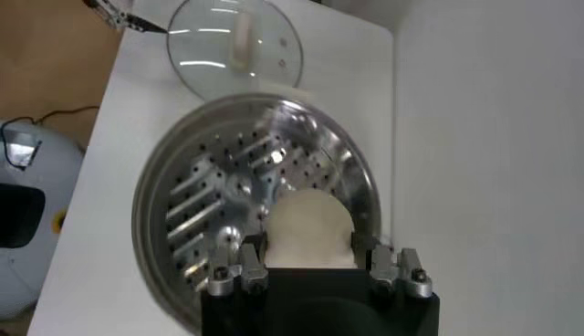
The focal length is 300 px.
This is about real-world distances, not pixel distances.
dist point (448, 136) to point (256, 133)	13.9 inches
dist point (547, 133) to point (545, 270)	6.7 inches
dist point (65, 284) to point (20, 223)	21.6 inches
